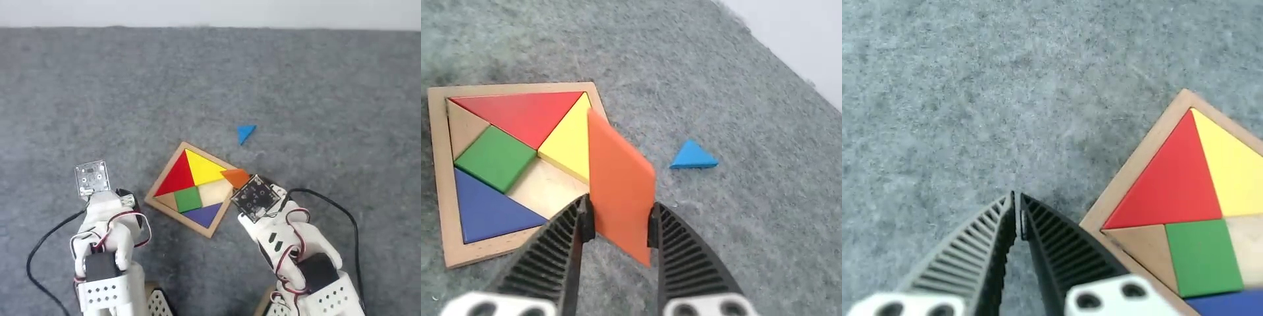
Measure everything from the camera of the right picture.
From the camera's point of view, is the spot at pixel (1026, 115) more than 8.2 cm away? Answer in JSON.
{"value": true}
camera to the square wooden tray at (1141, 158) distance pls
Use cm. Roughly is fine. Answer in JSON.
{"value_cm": 17}
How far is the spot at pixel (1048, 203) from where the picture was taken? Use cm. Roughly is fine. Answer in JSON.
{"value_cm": 16}
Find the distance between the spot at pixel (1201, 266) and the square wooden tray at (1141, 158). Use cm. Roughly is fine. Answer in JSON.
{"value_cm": 6}
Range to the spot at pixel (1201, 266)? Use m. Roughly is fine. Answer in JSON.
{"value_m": 0.15}
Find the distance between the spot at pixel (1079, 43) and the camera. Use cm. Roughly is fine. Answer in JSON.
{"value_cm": 20}
